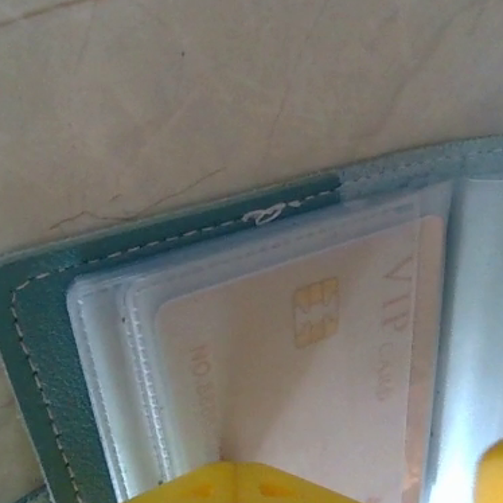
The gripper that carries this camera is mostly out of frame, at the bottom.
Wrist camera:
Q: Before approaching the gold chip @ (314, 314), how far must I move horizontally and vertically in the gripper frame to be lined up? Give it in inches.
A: Right 0.5 in / up 1.2 in.
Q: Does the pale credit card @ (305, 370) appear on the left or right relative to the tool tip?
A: Right.
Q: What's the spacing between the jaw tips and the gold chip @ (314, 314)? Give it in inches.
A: Around 1.4 in.
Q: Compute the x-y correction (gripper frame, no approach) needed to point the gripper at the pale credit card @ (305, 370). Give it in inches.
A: Right 0.5 in / up 0.8 in.
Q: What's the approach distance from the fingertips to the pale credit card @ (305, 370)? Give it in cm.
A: Around 0.7 cm.
